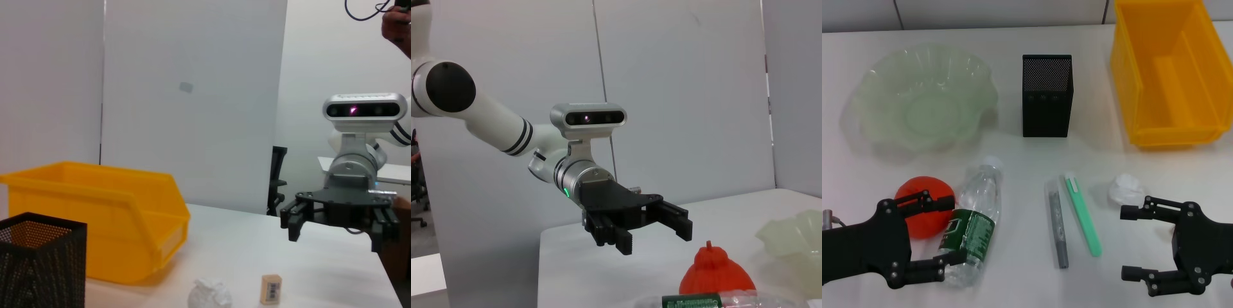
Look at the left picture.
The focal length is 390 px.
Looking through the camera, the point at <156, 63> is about 0.86 m away.
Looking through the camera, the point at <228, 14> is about 0.82 m away.
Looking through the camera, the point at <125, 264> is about 0.47 m away.
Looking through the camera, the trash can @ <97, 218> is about 0.47 m away.
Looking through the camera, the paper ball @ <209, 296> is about 0.42 m away.
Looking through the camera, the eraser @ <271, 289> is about 0.45 m away.
